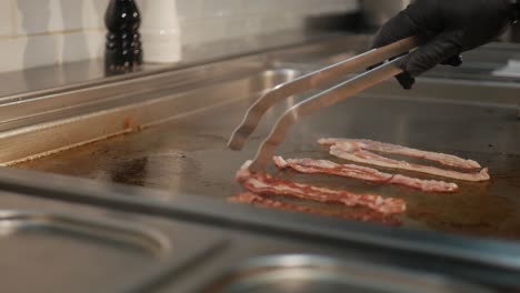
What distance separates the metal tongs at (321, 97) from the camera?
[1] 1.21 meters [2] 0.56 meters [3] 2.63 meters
1
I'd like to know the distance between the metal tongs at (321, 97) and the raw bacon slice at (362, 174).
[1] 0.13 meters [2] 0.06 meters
1
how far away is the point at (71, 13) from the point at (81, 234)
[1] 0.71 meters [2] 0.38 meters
1
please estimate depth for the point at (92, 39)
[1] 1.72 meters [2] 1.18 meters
1
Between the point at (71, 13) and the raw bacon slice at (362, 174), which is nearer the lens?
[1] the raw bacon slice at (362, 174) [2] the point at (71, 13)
1
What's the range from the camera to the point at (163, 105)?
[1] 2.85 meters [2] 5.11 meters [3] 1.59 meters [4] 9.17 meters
3
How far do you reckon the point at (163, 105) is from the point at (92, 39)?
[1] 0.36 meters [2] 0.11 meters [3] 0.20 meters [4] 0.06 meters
3
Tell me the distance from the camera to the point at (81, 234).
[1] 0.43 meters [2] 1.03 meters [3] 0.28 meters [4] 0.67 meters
2
